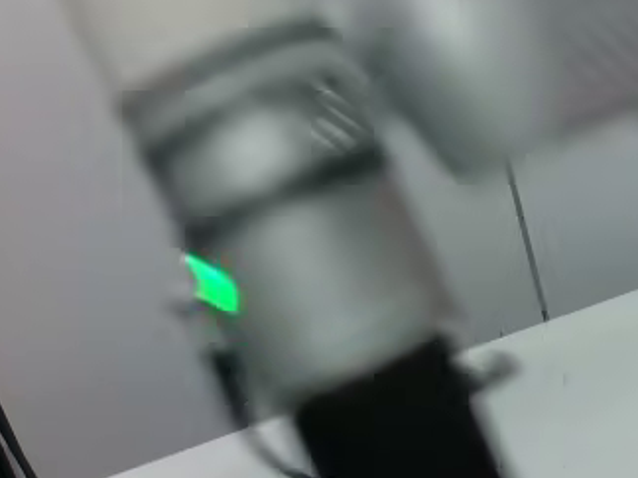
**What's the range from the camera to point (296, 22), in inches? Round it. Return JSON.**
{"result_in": 12}

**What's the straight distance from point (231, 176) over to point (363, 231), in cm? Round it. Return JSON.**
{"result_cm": 4}

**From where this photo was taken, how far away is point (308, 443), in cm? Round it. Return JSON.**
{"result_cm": 32}

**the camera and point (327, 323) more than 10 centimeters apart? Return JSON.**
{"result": true}

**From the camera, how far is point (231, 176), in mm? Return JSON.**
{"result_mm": 311}

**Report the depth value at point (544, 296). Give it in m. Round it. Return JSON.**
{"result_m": 0.83}

